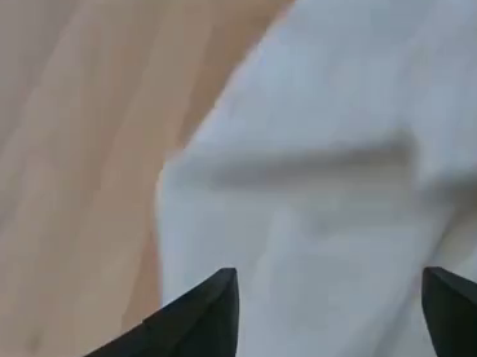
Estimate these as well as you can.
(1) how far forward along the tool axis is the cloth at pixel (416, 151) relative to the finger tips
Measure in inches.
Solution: 5.1 inches
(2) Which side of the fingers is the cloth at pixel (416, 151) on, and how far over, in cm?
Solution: 5.8 centimetres right
